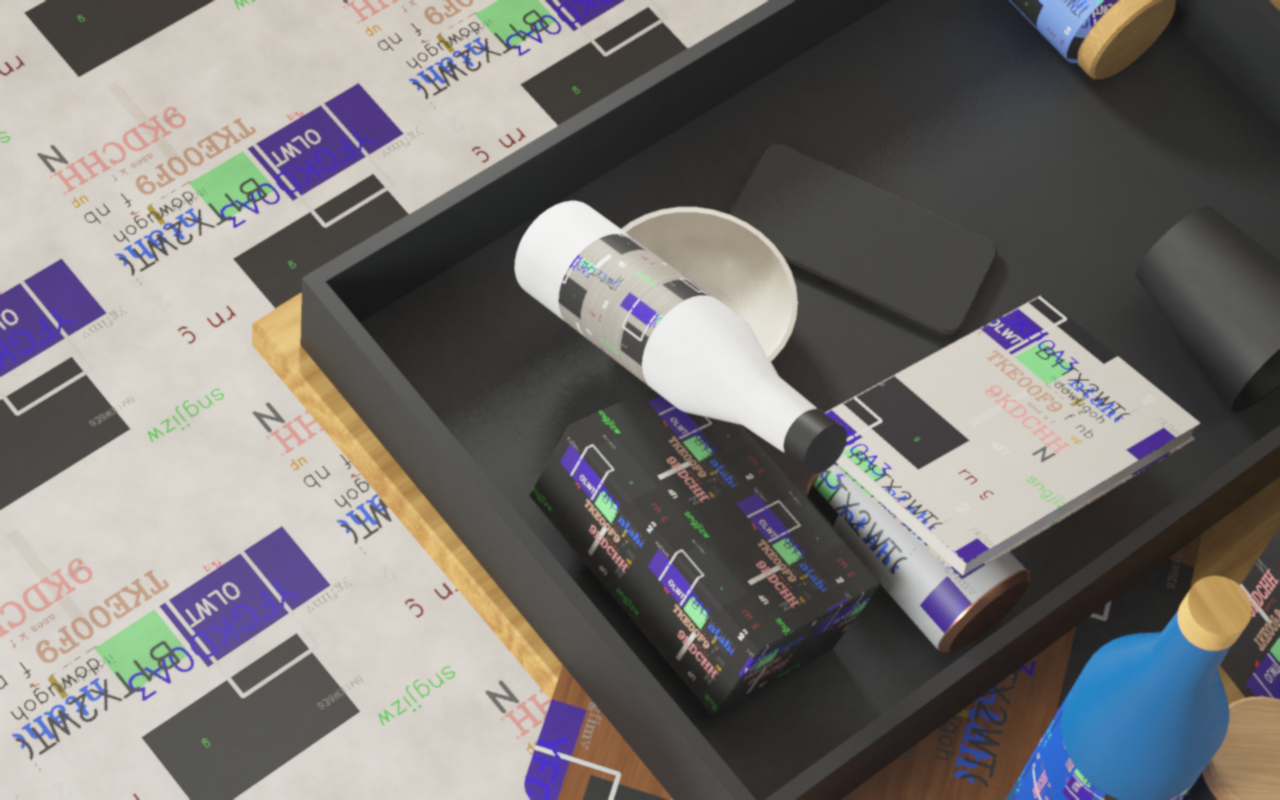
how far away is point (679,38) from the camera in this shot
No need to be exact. 3.0 m
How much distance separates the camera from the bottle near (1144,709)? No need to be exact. 1.4 m
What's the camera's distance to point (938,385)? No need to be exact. 1.7 m
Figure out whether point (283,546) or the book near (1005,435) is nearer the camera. The book near (1005,435)
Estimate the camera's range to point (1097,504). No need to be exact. 1.7 m
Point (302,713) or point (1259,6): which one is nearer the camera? Point (1259,6)
